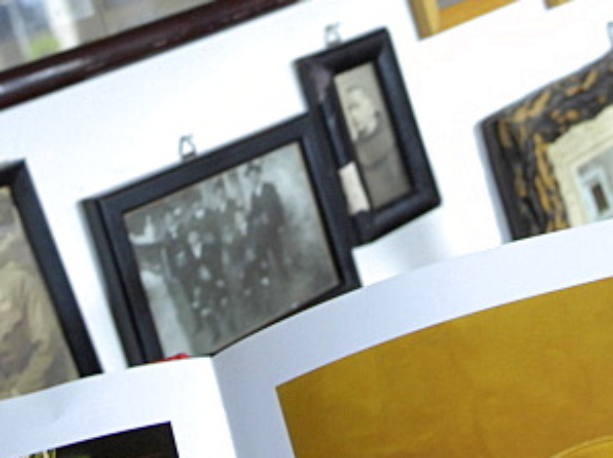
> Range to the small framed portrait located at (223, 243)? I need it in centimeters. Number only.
150.4
